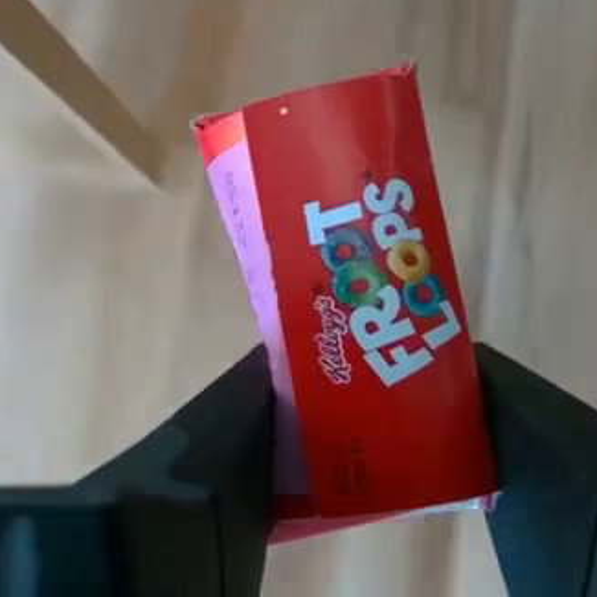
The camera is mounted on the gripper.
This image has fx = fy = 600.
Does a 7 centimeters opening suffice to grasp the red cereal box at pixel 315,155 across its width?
yes
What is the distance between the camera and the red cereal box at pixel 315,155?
Roughly 9.0 centimeters from the viewpoint.
